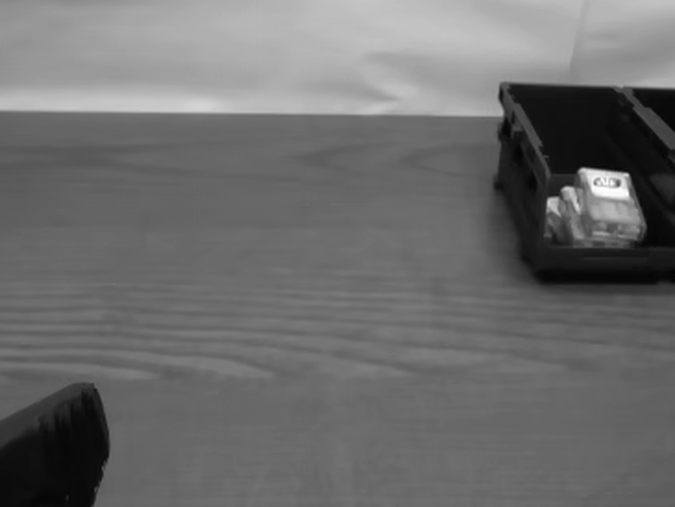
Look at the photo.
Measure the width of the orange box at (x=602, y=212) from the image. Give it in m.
0.038
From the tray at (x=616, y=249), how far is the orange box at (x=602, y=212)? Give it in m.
0.029
